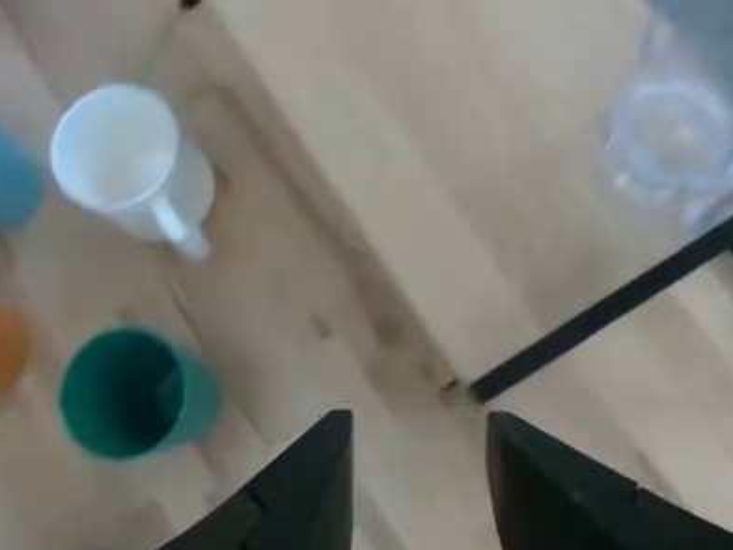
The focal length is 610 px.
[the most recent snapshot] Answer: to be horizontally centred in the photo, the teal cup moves right.
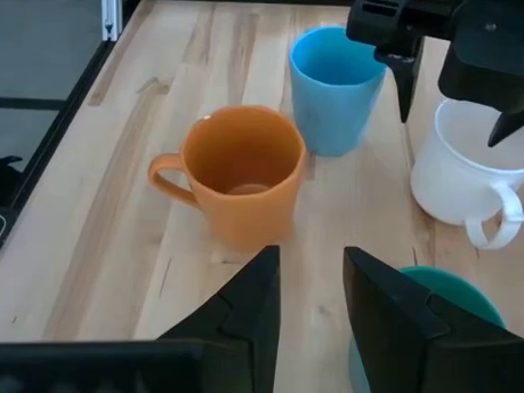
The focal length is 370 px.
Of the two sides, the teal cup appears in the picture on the right.
